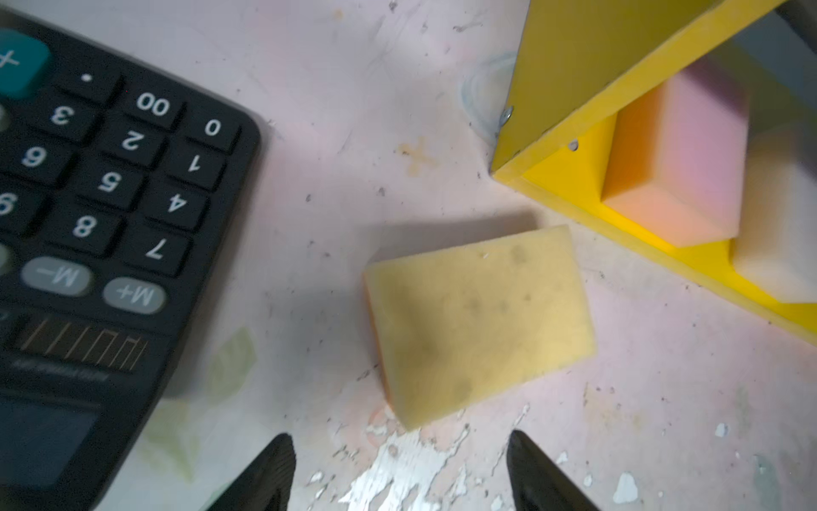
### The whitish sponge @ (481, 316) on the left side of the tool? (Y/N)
N

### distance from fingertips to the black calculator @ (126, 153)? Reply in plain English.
Straight-line range from the fingertips to the black calculator @ (126, 153): 137 mm.

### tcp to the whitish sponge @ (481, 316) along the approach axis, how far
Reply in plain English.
Moving straight along its axis, the tool tip reaches the level of the whitish sponge @ (481, 316) after 54 mm.

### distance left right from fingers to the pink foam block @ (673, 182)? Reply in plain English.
Laterally, the pink foam block @ (673, 182) lies away from the gripper tips by 151 mm to the right.

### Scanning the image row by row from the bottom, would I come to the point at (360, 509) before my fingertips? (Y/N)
Y.

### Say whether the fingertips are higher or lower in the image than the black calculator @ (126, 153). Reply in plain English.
The fingertips are lower in the image.

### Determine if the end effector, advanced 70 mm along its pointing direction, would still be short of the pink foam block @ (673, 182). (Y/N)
Y

